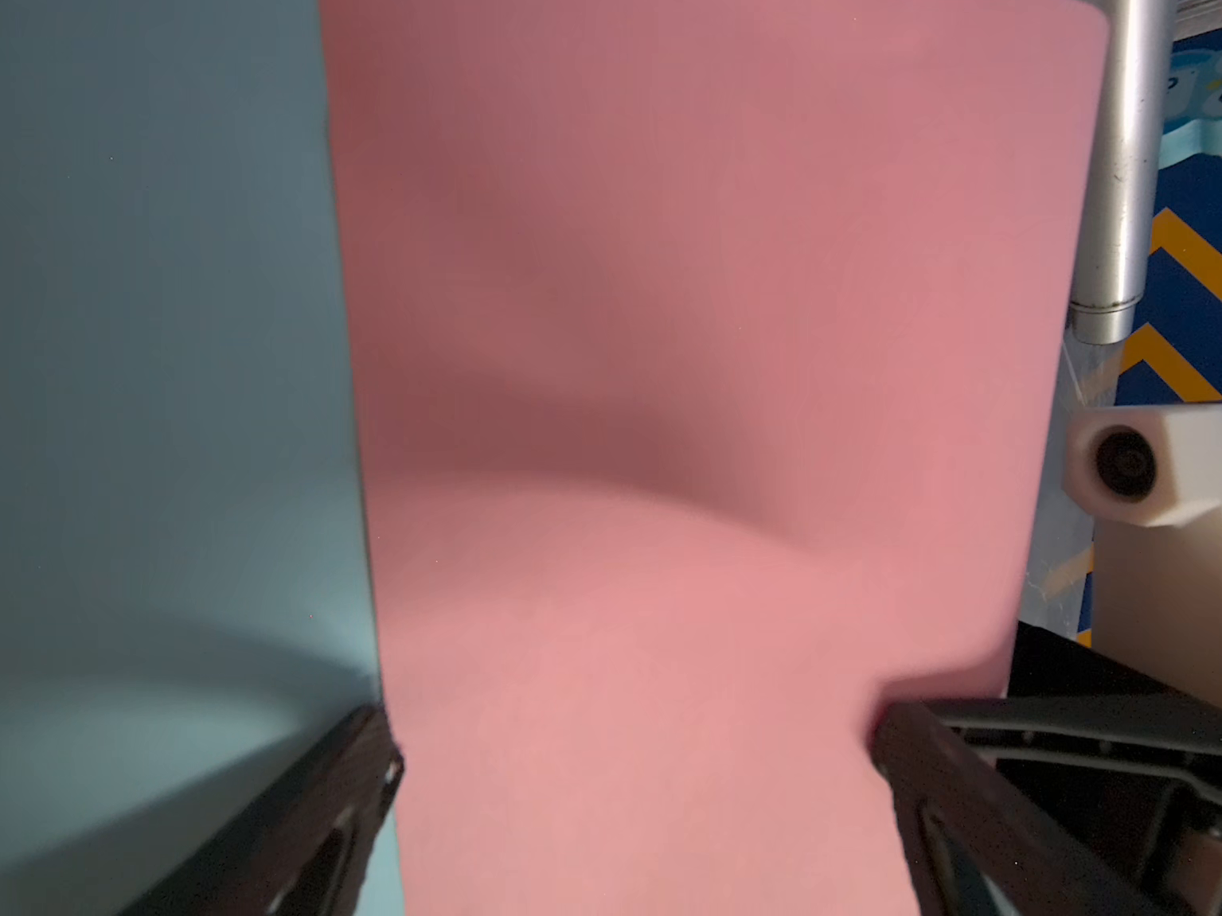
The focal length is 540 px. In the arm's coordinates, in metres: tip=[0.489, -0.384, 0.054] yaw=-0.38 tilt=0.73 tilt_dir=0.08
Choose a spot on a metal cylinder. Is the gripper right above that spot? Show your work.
Metal cylinder: pixel (1133, 65)
Going straight down, the gripper lands at: (576, 673)
Error right in the image ~ 0.255 m
Error up in the image ~ 0.167 m
Image right, in the arm's axes = (cos(yaw), sin(yaw)) = (cos(-0.38), sin(-0.38)) = (0.929, -0.371)
Image up, in the arm's axes = (-sin(yaw), cos(yaw)) = (0.371, 0.929)
Move = error right * image right + error up * image up = 0.255 * (0.929, -0.371) + 0.167 * (0.371, 0.929) = (0.299, 0.061) m
Target = tip + move = (0.489, -0.384) + (0.299, 0.061) = (0.788, -0.323) m
Length of the move = sqrt(0.299**2 + 0.061**2) = 0.305 m
Lined up (within 0.02 m)? 0.305 >= 0.02, so no
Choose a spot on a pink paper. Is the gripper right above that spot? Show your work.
Pink paper: pixel (714, 191)
Going straight down, the gripper lands at: (576, 673)
Error right in the image ~ 0.016 m
Error up in the image ~ 0.088 m
Image right, in the arm's axes = (cos(yaw), sin(yaw)) = (cos(-0.38), sin(-0.38)) = (0.929, -0.371)
Image up, in the arm's axes = (-sin(yaw), cos(yaw)) = (0.371, 0.929)
Move = error right * image right + error up * image up = 0.016 * (0.929, -0.371) + 0.088 * (0.371, 0.929) = (0.048, 0.076) m
Target = tip + move = (0.489, -0.384) + (0.048, 0.076) = (0.537, -0.308) m
Length of the move = sqrt(0.048**2 + 0.076**2) = 0.090 m
Lined up (within 0.02 m)? 0.090 >= 0.02, so no
